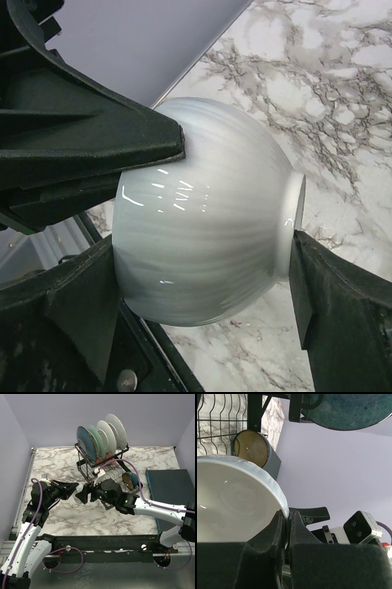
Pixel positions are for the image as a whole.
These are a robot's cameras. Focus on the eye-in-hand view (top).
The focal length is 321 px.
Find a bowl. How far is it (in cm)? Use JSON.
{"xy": [206, 212], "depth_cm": 11.8}
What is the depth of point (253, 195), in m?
0.127
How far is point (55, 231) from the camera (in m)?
0.561
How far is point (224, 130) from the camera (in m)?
0.130
